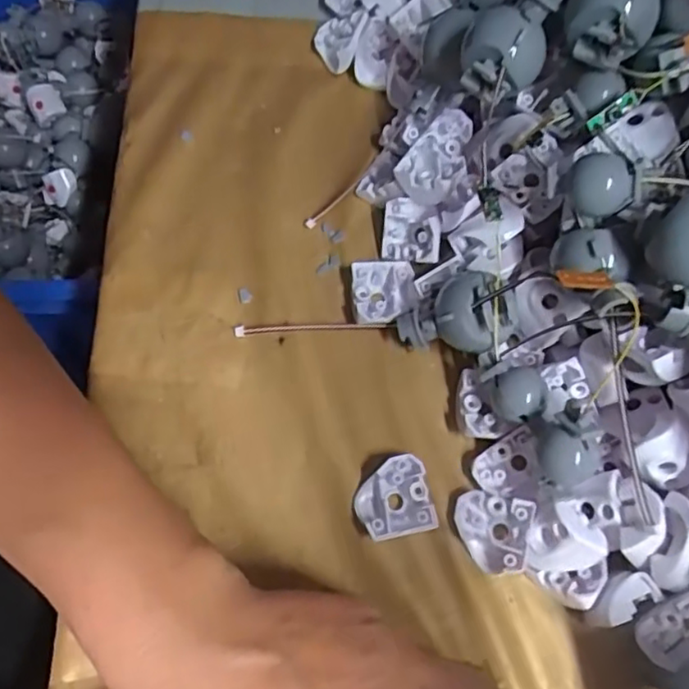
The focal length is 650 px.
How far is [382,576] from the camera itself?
0.919 ft

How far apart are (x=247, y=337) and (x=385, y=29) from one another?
0.661 feet

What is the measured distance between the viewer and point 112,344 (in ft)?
1.012

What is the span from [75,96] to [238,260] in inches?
16.91

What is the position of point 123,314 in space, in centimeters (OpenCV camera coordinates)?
(-10.8, -1.5, 31.5)

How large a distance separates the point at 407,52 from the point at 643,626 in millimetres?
313

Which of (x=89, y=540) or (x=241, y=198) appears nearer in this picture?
(x=89, y=540)

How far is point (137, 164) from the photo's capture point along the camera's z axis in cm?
35.4

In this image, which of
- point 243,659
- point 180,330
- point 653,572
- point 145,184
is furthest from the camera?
point 145,184

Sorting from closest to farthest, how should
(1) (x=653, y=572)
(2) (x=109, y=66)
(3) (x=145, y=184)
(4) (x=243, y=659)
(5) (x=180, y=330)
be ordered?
(4) (x=243, y=659) → (1) (x=653, y=572) → (5) (x=180, y=330) → (3) (x=145, y=184) → (2) (x=109, y=66)

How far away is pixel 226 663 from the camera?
0.184 metres

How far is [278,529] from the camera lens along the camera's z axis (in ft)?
0.925

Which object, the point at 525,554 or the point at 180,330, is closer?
the point at 525,554

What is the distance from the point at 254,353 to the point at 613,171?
6.87 inches

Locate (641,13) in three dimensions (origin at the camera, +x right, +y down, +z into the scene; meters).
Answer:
(0.124, -0.138, 0.271)

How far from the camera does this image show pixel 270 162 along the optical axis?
360 millimetres

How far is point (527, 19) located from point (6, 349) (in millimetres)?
252

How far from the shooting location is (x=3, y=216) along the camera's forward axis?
0.592m

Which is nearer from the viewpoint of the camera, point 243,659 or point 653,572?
point 243,659

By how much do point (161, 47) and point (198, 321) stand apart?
0.180 metres

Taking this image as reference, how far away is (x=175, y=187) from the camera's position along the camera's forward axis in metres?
0.348

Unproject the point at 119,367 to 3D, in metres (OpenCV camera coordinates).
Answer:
(-0.106, 0.011, 0.304)

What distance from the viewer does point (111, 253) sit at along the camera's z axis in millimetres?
327
